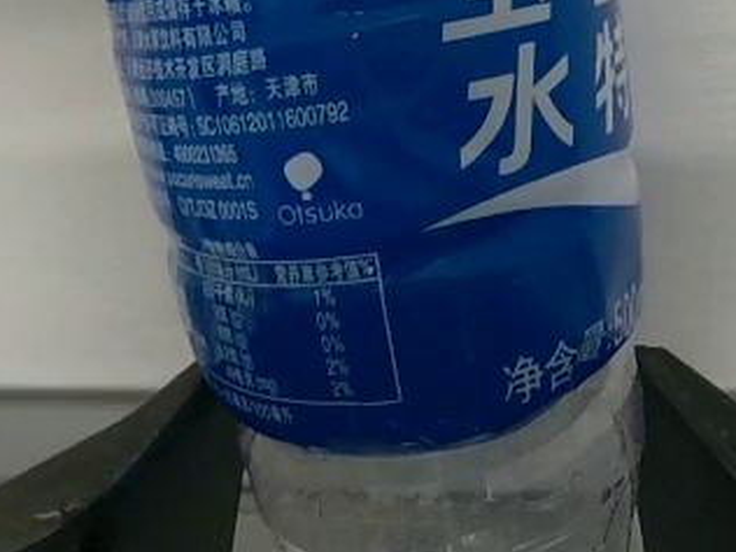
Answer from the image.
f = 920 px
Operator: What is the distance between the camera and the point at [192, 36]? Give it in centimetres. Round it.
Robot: approx. 10 centimetres
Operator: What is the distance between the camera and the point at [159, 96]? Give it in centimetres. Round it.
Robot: approx. 10 centimetres
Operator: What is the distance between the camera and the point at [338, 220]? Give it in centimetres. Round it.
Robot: approx. 10 centimetres
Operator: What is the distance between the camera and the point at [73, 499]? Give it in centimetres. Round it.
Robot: approx. 9 centimetres
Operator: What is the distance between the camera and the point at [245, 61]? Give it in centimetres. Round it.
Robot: approx. 10 centimetres
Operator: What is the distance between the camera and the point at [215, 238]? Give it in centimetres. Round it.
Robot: approx. 10 centimetres
